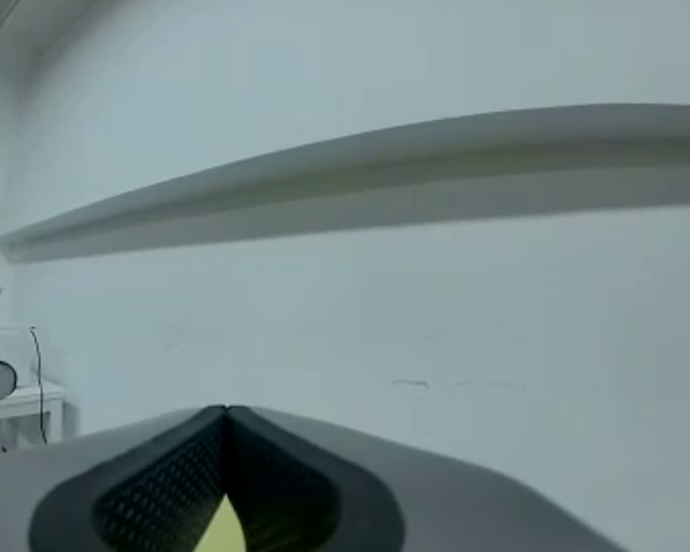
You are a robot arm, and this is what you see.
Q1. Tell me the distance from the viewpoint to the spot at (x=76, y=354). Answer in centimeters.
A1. Somewhere near 87.9 cm.

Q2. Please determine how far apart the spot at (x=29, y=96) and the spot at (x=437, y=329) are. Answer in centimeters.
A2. Just about 258.3 cm.

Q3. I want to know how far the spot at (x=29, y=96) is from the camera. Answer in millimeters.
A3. It's about 1086 mm away.

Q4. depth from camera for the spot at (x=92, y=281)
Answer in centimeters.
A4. About 89.0 cm.

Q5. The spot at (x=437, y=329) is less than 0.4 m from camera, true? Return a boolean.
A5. false

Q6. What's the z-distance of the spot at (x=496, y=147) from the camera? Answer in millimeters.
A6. Roughly 642 mm from the viewpoint.

